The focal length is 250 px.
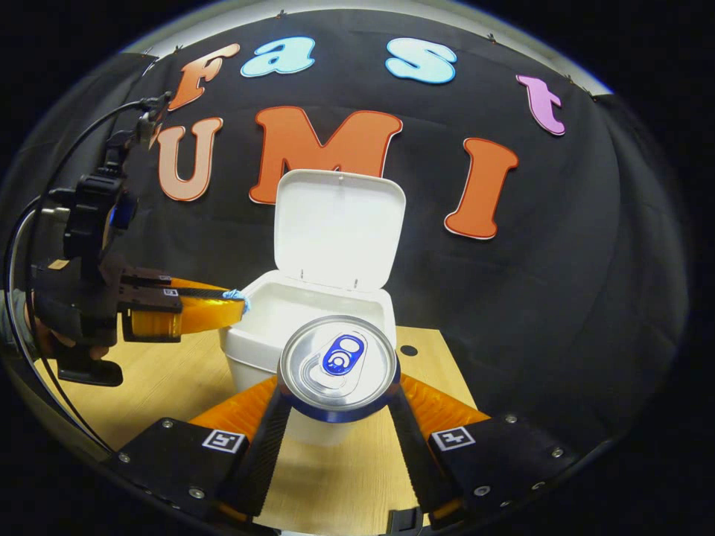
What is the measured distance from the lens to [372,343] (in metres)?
0.122

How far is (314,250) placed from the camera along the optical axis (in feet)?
1.168

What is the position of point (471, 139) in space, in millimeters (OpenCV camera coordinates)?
(269, -334, 426)

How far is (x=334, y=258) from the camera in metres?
0.362

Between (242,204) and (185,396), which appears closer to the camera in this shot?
(185,396)

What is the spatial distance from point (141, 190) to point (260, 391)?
0.871 m

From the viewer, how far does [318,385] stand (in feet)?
0.337

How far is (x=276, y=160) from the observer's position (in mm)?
477

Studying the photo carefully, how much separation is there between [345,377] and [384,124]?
526 millimetres

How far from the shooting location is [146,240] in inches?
23.77

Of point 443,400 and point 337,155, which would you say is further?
point 337,155

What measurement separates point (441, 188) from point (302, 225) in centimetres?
34.8

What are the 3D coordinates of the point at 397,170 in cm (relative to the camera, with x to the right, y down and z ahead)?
(9.2, -24.4, 48.4)

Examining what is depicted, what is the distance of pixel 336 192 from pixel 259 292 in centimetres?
19.9

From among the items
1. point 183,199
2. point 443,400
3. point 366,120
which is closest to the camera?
point 443,400

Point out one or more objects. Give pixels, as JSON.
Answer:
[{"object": "blue scrap", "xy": [247, 307]}]

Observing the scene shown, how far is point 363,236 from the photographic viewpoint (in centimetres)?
34.2

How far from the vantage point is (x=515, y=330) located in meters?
0.661
